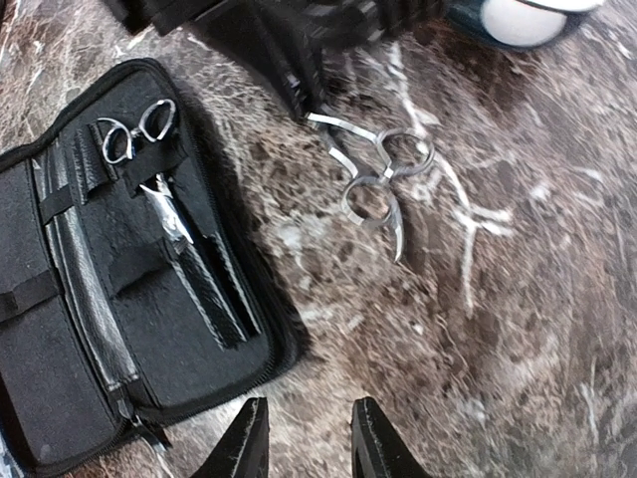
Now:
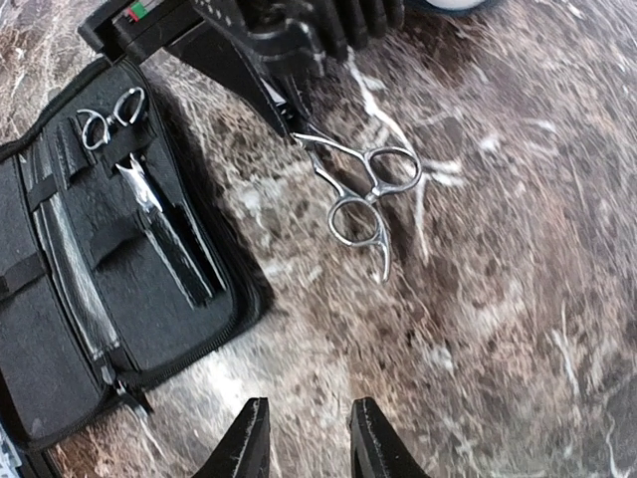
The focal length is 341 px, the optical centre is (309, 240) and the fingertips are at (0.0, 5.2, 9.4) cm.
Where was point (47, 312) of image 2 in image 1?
[59, 335]
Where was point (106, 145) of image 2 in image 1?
[130, 161]
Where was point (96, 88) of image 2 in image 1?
[119, 94]
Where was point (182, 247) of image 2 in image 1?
[213, 284]
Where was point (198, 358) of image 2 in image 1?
[225, 399]
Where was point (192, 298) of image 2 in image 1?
[222, 339]
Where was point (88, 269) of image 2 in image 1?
[105, 295]
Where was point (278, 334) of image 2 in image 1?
[312, 380]
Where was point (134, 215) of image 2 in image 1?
[160, 243]
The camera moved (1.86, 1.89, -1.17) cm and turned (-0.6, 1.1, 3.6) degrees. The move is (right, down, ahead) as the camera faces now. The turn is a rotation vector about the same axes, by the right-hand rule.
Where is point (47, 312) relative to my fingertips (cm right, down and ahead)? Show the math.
Same point in image 1: (59, 335)
Lens distortion: too large to triangulate
Depth ≈ 17.3 cm
Right of the camera ≈ -17.0 cm
Down from the camera ≈ 4.7 cm
From the fingertips = (right, down, depth) - fingertips = (-17.0, 4.7, 17.3) - (0.0, 5.2, 9.4) = (-17.0, -0.5, 7.9) cm
Would the fingertips close on that exact spot? no
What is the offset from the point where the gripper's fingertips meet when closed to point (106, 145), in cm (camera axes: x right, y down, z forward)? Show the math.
Same point in image 1: (130, 161)
Lens distortion: too large to triangulate
Depth ≈ 18.1 cm
Right of the camera ≈ -12.6 cm
Down from the camera ≈ -5.8 cm
From the fingertips = (right, down, depth) - fingertips = (-12.6, -5.8, 18.1) - (0.0, 5.2, 9.4) = (-12.6, -11.0, 8.7) cm
Would the fingertips close on that exact spot? no
